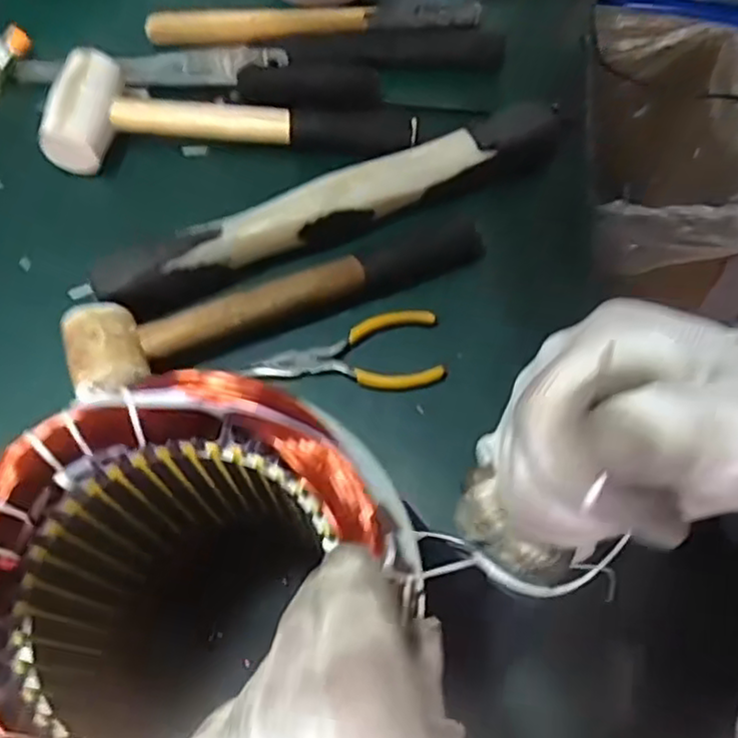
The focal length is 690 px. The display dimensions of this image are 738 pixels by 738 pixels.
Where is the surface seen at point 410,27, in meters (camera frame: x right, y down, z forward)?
(0.031, -0.259, 0.520)

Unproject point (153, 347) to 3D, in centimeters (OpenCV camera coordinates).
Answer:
(-12.9, -1.3, 40.9)

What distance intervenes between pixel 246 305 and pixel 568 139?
0.254m

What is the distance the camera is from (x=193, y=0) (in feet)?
1.987

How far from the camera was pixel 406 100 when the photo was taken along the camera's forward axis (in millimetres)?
512

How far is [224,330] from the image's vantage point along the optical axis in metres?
0.413

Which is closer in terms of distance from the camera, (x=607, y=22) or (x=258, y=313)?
(x=258, y=313)

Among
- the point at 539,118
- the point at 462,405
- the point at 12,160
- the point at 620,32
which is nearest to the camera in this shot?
the point at 462,405

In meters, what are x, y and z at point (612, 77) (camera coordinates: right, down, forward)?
(0.369, -0.442, 1.041)

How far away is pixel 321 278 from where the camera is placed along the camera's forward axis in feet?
1.388

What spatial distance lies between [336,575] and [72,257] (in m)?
0.378

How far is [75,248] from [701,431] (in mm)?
433

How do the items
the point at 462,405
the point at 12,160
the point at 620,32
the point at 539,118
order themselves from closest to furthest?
the point at 462,405 < the point at 539,118 < the point at 12,160 < the point at 620,32

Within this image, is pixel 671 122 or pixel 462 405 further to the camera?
pixel 671 122

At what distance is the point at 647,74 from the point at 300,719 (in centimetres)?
111.6

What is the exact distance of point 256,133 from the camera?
490 millimetres

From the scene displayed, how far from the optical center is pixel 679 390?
0.184 metres

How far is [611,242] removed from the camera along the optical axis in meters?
0.841

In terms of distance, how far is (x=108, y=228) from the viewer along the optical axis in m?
0.487

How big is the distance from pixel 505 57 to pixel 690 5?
705 millimetres

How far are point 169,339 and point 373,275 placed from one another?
13.3cm

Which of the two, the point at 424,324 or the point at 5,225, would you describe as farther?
the point at 5,225

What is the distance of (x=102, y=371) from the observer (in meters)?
0.379
